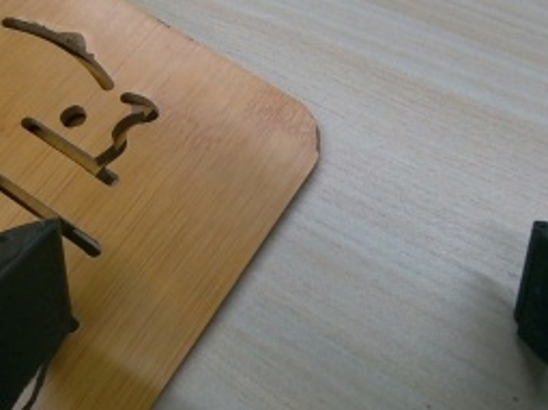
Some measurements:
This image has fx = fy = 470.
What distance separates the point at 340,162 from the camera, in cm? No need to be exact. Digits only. 12
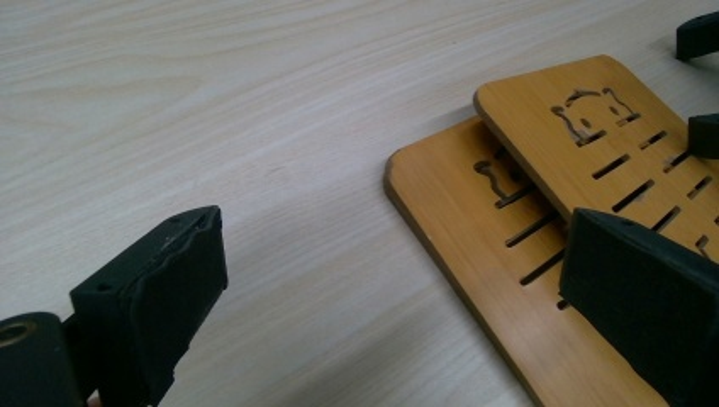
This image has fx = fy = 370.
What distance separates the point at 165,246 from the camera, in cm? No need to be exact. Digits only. 7
